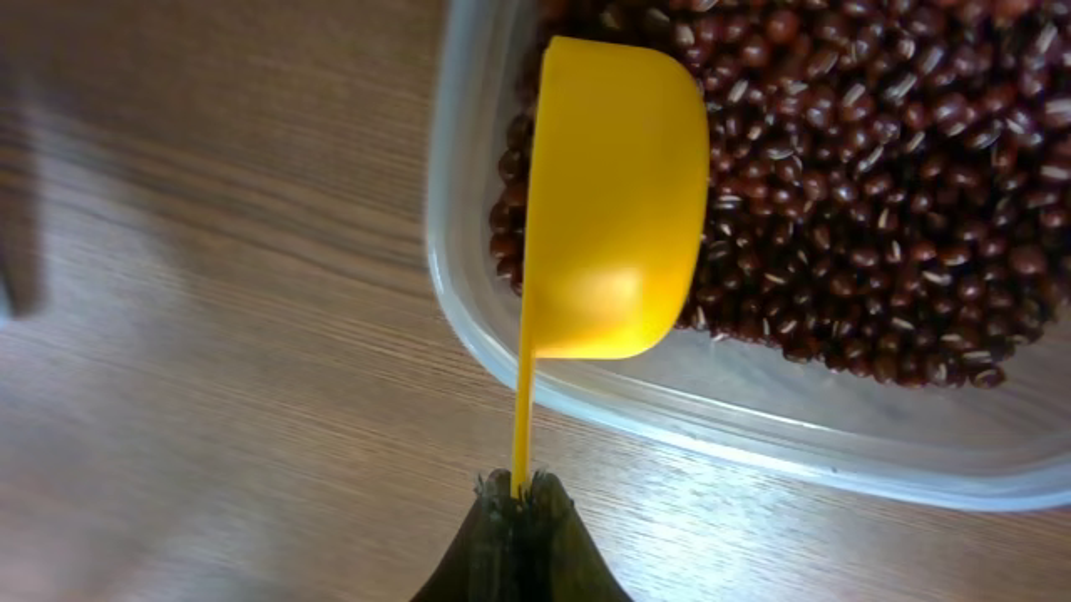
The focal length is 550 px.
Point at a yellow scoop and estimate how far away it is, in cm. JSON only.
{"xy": [620, 147], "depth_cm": 9.9}
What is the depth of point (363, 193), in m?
0.191
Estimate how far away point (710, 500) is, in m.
0.217
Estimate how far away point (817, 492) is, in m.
0.208
